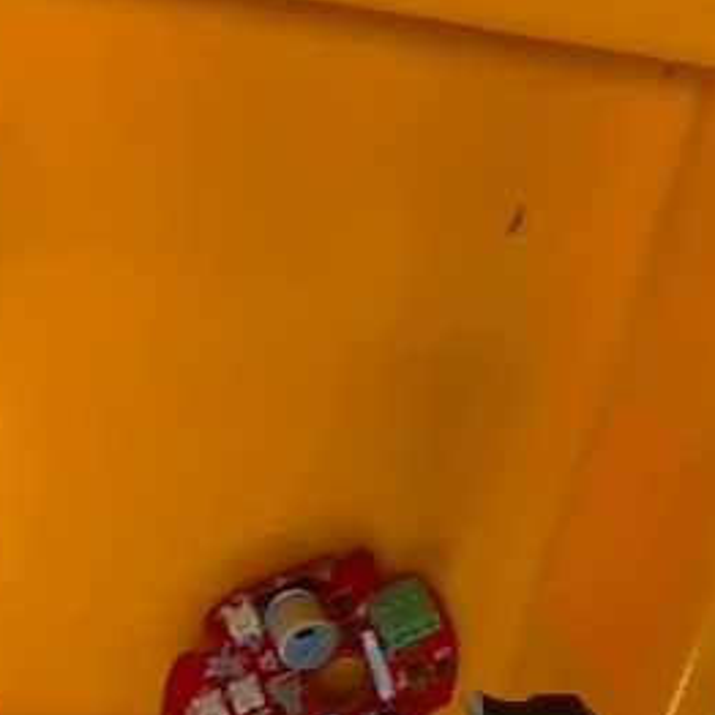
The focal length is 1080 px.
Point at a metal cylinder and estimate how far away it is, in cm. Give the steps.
Pixel: (298, 626)
Edges: (283, 590), (318, 667)
Apparent span = √((318 − 283)² + (667 − 590)²) = 85 px
True span ≈ 2.2 cm
Distance from the camera = focal length × true span / apparent span = 1080 × 2.2 / 85 = 28.0 cm
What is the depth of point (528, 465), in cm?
30.2
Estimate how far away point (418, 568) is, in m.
0.31
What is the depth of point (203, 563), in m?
0.30
